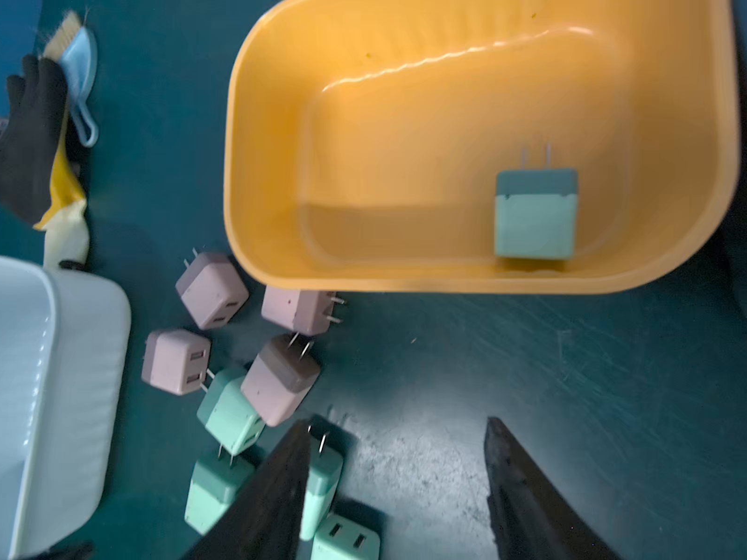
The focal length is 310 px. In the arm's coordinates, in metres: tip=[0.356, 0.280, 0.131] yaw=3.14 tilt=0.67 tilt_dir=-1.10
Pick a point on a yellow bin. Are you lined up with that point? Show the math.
Yellow bin: pixel (388, 100)
Where the gripper would land, going straight down: (459, 373)
Error right in the image ≈ -0.045 m
Error up in the image ≈ 0.179 m
Image right, in the arm's axes = (cos(yaw), sin(yaw)) = (cos(3.14), sin(3.14)) = (-1.000, 0.002)
Image up, in the arm's axes = (-sin(yaw), cos(yaw)) = (-0.002, -1.000)
Move = error right * image right + error up * image up = -0.045 * (-1.000, 0.002) + 0.179 * (-0.002, -1.000) = (0.045, -0.179) m
Goal = tip + move = (0.356, 0.280) + (0.045, -0.179) = (0.401, 0.101) m
Length of the move = sqrt(0.045^2 + (-0.179)^2) = 0.185 m
Lined up (within 0.02 m)? 0.185 >= 0.02, so no
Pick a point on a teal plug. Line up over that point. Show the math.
Teal plug: pixel (345, 541)
Where the gripper would land, going straight down: (459, 373)
Error right in the image ≈ -0.074 m
Error up in the image ≈ -0.101 m
Image right, in the arm's axes = (cos(yaw), sin(yaw)) = (cos(3.14), sin(3.14)) = (-1.000, 0.002)
Image up, in the arm's axes = (-sin(yaw), cos(yaw)) = (-0.002, -1.000)
Move = error right * image right + error up * image up = -0.074 * (-1.000, 0.002) + (-0.101) * (-0.002, -1.000) = (0.074, 0.101) m
Goal = tip + move = (0.356, 0.280) + (0.074, 0.101) = (0.430, 0.381) m
Length of the move = sqrt(0.074^2 + 0.101^2) = 0.125 m
Lined up already (within 0.02 m)? 0.125 >= 0.02, so no
